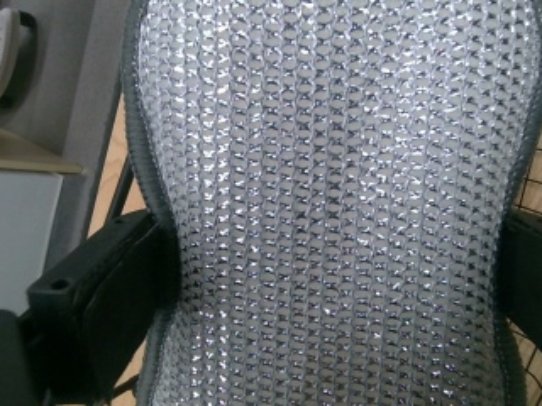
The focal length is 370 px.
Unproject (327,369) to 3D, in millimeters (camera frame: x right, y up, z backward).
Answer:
(12, -37, -80)

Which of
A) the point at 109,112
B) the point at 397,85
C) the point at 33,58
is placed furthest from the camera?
the point at 33,58

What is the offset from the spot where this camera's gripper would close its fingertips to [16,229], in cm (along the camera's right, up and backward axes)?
(-86.0, -8.1, -112.4)

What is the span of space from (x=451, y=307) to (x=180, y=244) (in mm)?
61

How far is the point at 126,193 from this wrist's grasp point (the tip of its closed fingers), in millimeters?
221

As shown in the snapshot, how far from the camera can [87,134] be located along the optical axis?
129.1 cm

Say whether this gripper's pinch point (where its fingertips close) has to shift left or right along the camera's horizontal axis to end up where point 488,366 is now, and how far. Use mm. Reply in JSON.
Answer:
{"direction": "right", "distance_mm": 35}

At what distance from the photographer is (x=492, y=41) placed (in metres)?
0.070

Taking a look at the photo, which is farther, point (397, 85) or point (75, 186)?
point (75, 186)

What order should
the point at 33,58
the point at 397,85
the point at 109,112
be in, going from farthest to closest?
the point at 33,58, the point at 109,112, the point at 397,85

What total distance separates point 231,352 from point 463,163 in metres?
0.064

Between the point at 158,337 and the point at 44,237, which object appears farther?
the point at 44,237

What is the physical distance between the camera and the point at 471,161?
0.240 feet

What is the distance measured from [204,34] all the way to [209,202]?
33 mm

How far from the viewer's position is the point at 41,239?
1.314 m

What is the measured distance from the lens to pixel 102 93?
4.122ft

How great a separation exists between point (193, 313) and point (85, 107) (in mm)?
1416

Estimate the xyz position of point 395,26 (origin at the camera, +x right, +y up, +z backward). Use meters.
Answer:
(0.025, 0.035, -0.071)

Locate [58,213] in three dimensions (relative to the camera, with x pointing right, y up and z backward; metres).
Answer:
(-0.748, -0.039, -1.311)

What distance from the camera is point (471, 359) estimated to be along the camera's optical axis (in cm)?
8.0

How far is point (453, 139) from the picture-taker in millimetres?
73

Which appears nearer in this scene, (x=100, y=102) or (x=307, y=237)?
(x=307, y=237)

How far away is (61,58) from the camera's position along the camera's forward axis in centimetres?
136.1

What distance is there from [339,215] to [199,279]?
0.034 meters

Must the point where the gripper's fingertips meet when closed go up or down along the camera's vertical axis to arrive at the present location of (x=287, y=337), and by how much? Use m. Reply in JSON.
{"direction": "down", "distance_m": 0.023}

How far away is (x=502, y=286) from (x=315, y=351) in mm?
44

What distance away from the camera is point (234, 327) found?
0.263ft
